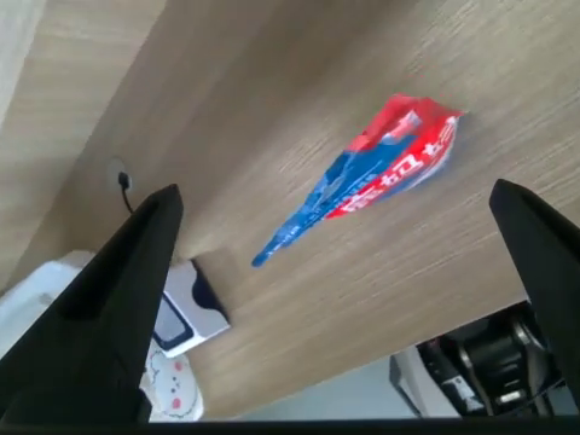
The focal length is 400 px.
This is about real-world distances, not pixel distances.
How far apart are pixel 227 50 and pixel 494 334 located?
97.3 centimetres

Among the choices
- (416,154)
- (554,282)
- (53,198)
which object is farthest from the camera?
(53,198)

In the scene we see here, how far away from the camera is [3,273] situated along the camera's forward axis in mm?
855

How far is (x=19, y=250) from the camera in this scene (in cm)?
80.7

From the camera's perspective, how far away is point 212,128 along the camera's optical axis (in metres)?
0.50

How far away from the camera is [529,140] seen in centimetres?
32.1

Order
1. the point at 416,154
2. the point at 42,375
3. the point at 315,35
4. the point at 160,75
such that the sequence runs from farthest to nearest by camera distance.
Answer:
1. the point at 160,75
2. the point at 315,35
3. the point at 416,154
4. the point at 42,375

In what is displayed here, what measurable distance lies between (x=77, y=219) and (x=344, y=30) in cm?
58.7

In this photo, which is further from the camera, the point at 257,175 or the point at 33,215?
the point at 33,215

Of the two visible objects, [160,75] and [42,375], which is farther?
[160,75]

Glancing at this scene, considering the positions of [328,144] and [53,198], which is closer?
[328,144]

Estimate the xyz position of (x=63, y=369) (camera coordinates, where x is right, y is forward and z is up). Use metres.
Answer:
(-0.039, 0.069, -0.026)

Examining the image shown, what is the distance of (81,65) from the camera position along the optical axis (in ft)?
1.57

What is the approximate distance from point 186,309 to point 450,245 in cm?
32.8

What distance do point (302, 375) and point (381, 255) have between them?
20.5 centimetres

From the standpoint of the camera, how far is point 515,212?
0.11 meters

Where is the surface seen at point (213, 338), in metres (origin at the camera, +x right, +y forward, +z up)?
(-0.113, 0.591, -0.180)

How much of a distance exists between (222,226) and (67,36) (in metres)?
0.28

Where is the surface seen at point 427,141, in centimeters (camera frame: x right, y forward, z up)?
(8.5, 24.0, 4.7)

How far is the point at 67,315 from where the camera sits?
0.08 metres

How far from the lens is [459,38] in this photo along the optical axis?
331 mm

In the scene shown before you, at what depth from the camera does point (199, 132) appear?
0.52 meters

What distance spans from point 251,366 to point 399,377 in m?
0.87
